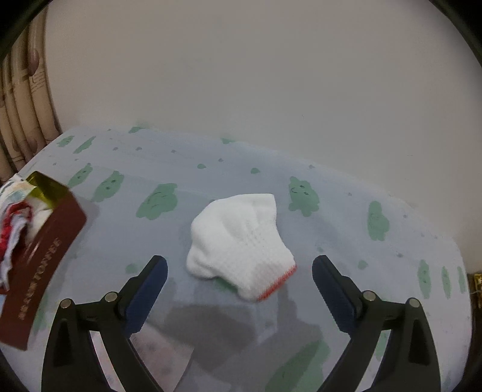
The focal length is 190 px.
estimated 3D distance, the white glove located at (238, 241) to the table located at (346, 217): 15.9cm.
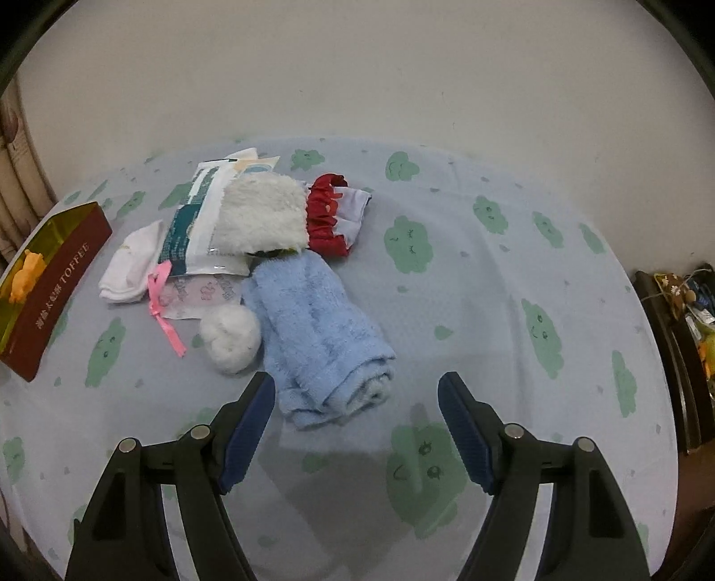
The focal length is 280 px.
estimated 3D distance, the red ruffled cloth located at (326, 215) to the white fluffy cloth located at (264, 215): 7.0cm.
